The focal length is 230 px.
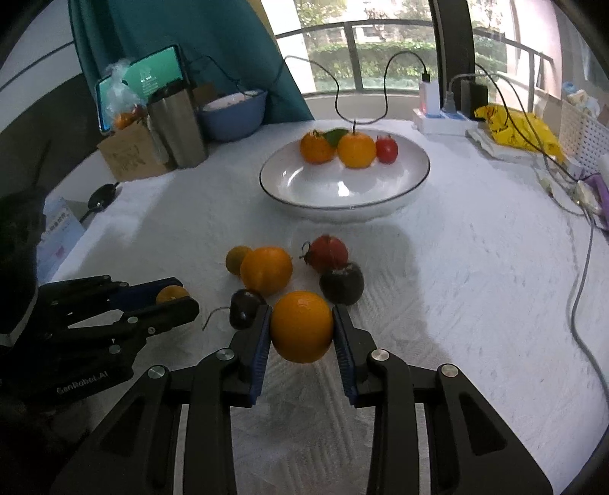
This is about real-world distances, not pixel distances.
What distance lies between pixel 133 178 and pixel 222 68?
353mm

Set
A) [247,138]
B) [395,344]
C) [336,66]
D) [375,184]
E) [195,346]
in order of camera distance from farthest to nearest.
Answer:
[336,66]
[247,138]
[375,184]
[195,346]
[395,344]

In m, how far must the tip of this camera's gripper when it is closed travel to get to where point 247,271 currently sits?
0.050

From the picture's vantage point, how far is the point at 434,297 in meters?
0.134

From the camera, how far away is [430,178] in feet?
0.719

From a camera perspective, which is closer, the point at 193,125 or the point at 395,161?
the point at 395,161

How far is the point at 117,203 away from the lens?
38.3cm

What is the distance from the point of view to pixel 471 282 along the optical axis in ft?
0.432

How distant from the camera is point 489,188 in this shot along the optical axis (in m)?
0.188

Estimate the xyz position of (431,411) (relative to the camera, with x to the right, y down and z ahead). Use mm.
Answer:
(45, 56, 57)

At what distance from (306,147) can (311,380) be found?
0.242m

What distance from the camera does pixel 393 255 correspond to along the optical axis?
165 mm

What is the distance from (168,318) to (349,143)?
0.751 ft

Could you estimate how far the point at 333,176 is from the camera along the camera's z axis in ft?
0.813

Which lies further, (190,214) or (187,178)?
(187,178)

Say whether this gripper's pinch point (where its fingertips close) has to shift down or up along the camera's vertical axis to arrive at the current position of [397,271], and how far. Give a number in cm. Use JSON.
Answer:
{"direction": "up", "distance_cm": 2.0}

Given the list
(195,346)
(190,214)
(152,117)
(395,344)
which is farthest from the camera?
(152,117)

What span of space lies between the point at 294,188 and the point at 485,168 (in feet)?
0.795

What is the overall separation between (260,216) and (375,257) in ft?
0.402

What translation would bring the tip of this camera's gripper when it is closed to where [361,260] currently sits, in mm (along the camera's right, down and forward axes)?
(44, -27, 40)

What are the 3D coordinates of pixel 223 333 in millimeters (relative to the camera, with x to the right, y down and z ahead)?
(-55, 60, 152)

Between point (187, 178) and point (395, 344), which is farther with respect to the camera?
point (187, 178)

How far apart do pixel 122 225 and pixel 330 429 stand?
0.401 meters

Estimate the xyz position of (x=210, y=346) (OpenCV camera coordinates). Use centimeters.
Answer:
(-6.4, 6.9, 14.6)

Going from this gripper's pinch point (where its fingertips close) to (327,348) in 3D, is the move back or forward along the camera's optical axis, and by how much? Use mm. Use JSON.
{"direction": "back", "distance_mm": 22}

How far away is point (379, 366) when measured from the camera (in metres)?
0.071

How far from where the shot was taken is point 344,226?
0.198 meters
